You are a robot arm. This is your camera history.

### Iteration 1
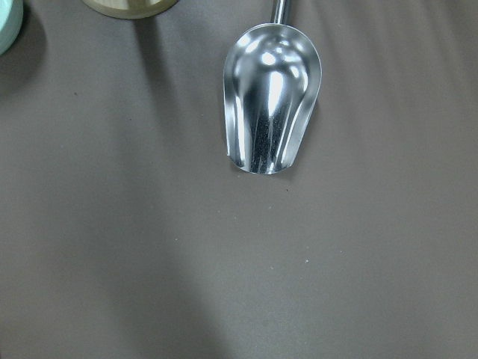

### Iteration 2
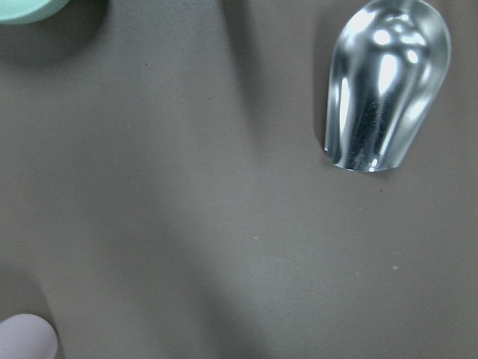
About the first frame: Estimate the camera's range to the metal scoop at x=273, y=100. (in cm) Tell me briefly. Estimated at 35.2cm.

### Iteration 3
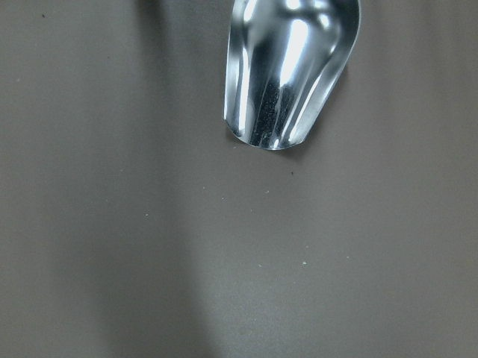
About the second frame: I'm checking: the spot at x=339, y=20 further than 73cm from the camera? No.
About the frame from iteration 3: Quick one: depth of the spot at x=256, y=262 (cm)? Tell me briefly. 30.0cm from the camera.
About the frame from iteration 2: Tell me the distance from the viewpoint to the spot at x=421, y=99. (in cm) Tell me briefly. Depth: 30.8cm.
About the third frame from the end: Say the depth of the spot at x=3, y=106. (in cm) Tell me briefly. Maybe 37.0cm.
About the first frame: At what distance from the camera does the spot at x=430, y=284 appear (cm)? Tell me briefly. 37.7cm.
